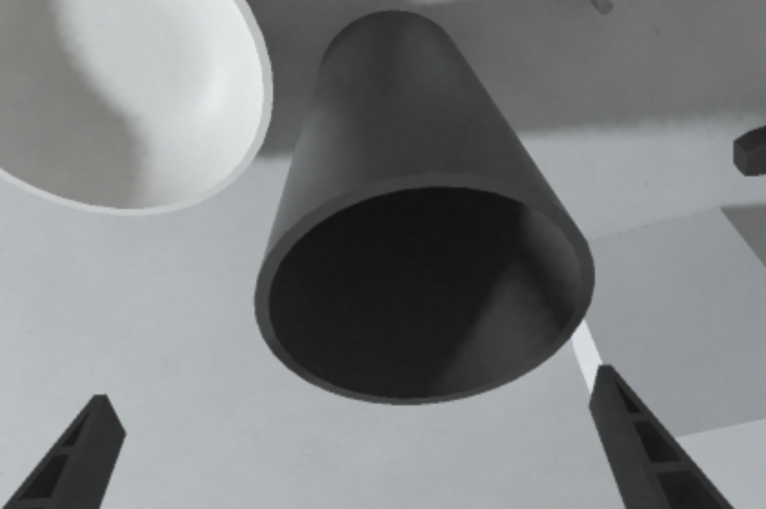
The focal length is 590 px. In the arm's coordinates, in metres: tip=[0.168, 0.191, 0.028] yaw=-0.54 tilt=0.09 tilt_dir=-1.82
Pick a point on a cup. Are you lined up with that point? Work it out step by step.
Cup: pixel (417, 253)
Where the gripper would land: (347, 145)
Error right in the picture ≈ 0.020 m
Error up in the picture ≈ -0.012 m
Picture right, in the arm's axes = (cos(yaw), sin(yaw)) = (cos(-0.54), sin(-0.54)) = (0.858, -0.514)
Picture up, in the arm's axes = (-sin(yaw), cos(yaw)) = (0.514, 0.858)
Move = error right × picture right + error up × picture up = 0.020 × (0.858, -0.514) + (-0.012) × (0.514, 0.858) = (0.011, -0.021) m
New position = tip + move = (0.168, 0.191) + (0.011, -0.021) = (0.179, 0.170) m
Distance to move = √(0.011² + (-0.021)²) = 0.024 m
Lined up (within 0.02 m)? 0.024 ≥ 0.02, so no
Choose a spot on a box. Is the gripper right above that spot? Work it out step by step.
Box: pixel (721, 360)
Where the gripper would land: (347, 145)
Error right in the picture ≈ 0.126 m
Error up in the picture ≈ -0.063 m
Picture right, in the arm's axes = (cos(yaw), sin(yaw)) = (cos(-0.54), sin(-0.54)) = (0.858, -0.514)
Picture up, in the arm's axes = (-sin(yaw), cos(yaw)) = (0.514, 0.858)
Move = error right × picture right + error up × picture up = 0.126 × (0.858, -0.514) + (-0.063) × (0.514, 0.858) = (0.076, -0.119) m
New position = tip + move = (0.168, 0.191) + (0.076, -0.119) = (0.244, 0.072) m
Distance to move = √(0.076² + (-0.119)²) = 0.141 m
Lined up (within 0.02 m)? 0.141 ≥ 0.02, so no
